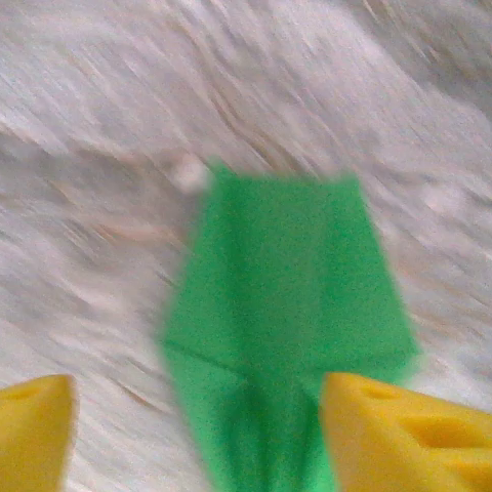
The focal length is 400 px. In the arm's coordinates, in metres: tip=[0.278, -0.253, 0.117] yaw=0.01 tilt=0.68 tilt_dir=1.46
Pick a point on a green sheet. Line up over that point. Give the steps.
Green sheet: pixel (287, 299)
Spot straight below the gripper: (177, 368)
Error right in the image ≈ 0.053 m
Error up in the image ≈ 0.032 m
Image right, in the arm's axes = (cos(yaw), sin(yaw)) = (cos(0.01), sin(0.01)) = (1.000, 0.010)
Image up, in the arm's axes = (-sin(yaw), cos(yaw)) = (-0.010, 1.000)
Move = error right × image right + error up × image up = 0.053 × (1.000, 0.010) + 0.032 × (-0.010, 1.000) = (0.053, 0.033) m
New position = tip + move = (0.278, -0.253) + (0.053, 0.033) = (0.331, -0.220) m
Length of the move = √(0.053² + 0.033²) = 0.062 m
Lined up before moving (within 0.02 m)? 0.062 ≥ 0.02, so no
